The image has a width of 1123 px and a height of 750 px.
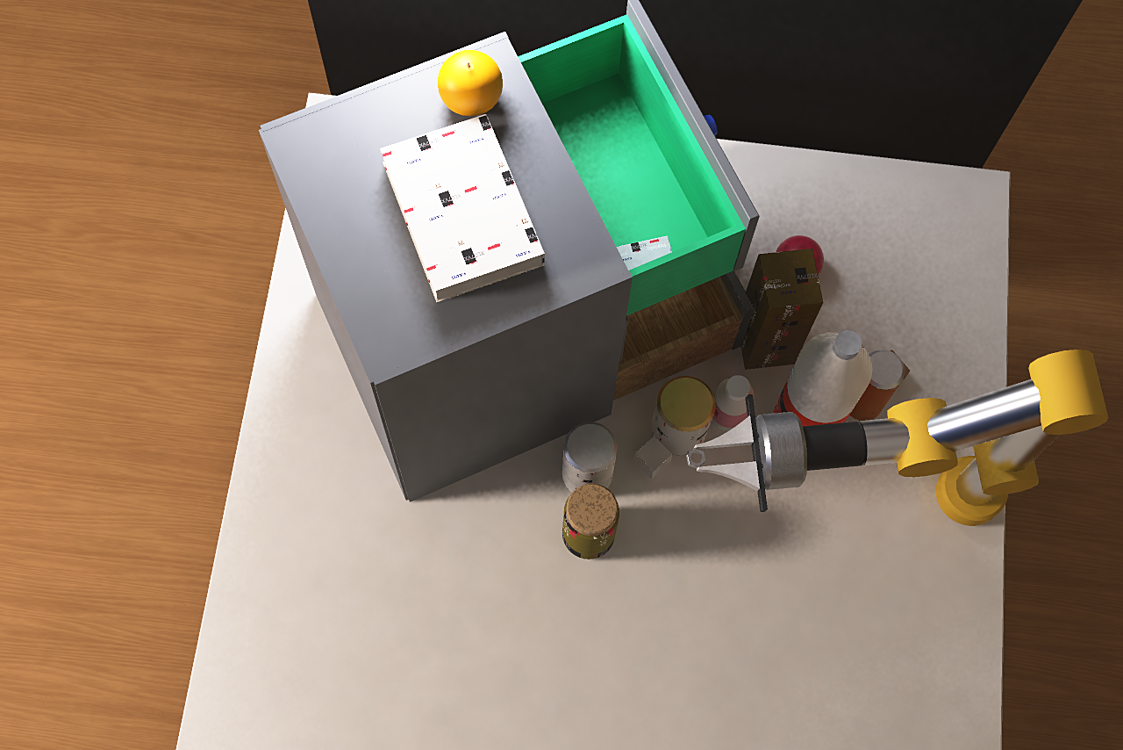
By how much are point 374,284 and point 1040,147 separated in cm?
173.7

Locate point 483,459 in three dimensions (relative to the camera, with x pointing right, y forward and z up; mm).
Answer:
(-99, 1898, -108)

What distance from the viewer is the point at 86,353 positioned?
2.652 meters

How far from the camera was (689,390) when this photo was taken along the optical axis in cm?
186.6

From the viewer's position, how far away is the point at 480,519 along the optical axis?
1917 mm

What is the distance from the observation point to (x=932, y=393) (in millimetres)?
1988

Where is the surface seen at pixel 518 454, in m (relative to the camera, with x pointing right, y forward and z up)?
(-0.057, 1.945, -0.104)

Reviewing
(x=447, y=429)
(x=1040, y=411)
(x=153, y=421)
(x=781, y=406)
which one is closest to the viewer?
(x=1040, y=411)

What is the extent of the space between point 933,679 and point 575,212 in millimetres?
769

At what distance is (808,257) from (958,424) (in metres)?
0.314

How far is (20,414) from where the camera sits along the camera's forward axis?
2610 mm

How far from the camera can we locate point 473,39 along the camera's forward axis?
2.143 metres

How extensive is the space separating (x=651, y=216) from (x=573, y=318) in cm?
21.7

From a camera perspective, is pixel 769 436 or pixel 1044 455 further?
pixel 1044 455

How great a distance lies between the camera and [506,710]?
183.4 centimetres

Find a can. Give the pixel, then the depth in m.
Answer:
[589,456], 1.821 m

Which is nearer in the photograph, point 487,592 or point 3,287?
point 487,592

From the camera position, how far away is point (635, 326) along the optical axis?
2.001 metres
